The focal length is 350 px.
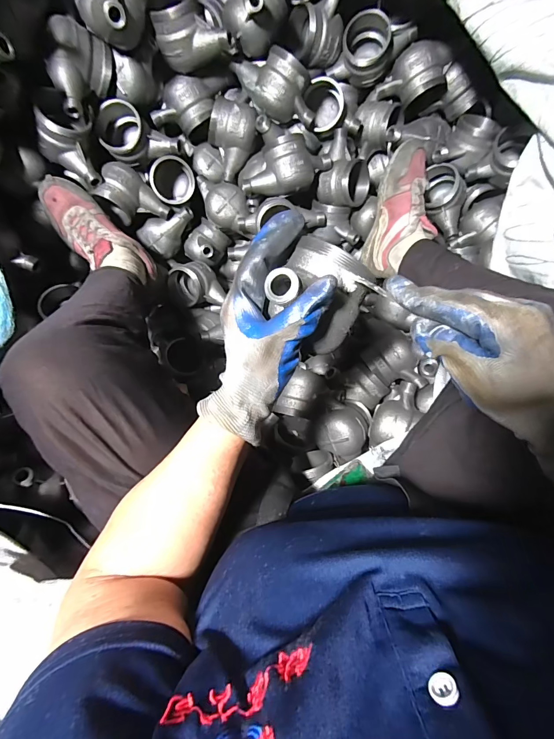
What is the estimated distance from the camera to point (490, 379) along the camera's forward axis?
21.9cm

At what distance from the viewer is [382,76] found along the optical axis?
0.623 meters

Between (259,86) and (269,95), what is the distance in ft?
0.073

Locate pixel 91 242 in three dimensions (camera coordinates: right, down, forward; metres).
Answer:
(-0.299, -0.205, 0.560)

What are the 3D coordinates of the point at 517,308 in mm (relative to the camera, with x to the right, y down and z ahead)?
(146, -37, 211)

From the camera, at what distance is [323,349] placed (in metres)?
0.290

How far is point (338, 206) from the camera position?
0.652m

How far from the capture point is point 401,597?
0.615ft

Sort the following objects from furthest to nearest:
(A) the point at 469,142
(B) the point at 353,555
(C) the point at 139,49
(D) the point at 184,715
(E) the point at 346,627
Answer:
1. (A) the point at 469,142
2. (C) the point at 139,49
3. (B) the point at 353,555
4. (E) the point at 346,627
5. (D) the point at 184,715

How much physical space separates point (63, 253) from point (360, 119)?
606 millimetres

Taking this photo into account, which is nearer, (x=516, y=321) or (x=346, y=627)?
(x=346, y=627)

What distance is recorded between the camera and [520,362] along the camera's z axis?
208mm

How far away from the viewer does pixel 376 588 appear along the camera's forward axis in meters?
0.190

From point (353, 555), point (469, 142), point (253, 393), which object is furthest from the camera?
point (469, 142)

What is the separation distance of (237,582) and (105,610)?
0.089 m

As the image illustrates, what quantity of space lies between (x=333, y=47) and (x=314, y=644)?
2.621 ft

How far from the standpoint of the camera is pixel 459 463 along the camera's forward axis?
0.392 metres

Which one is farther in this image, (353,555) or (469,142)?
(469,142)

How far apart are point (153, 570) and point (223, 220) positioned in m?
0.579

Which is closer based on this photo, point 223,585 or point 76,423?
point 223,585

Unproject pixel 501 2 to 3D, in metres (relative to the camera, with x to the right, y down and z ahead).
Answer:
(0.272, -0.443, 0.420)

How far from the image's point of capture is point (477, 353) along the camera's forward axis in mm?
229

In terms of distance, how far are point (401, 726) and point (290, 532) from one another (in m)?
0.110
